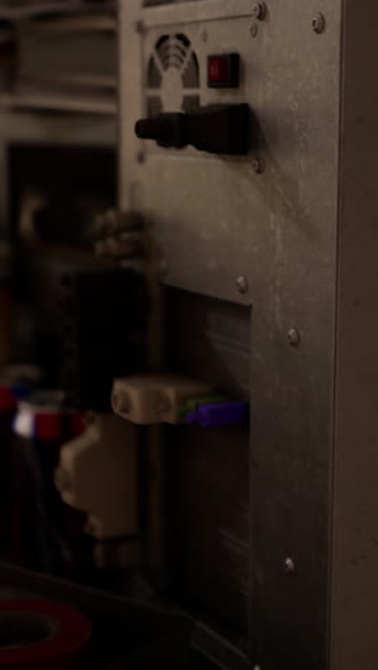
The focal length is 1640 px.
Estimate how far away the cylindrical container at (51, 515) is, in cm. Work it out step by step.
Opposite edges: (48, 391), (57, 574)
Physical span ≈ 14.0 cm
Apparent span = √((57 − 48)² + (574 − 391)²) = 183 px
Distance = focal length × physical span / apparent span = 1640 × 14.0 / 183 = 125.5 cm
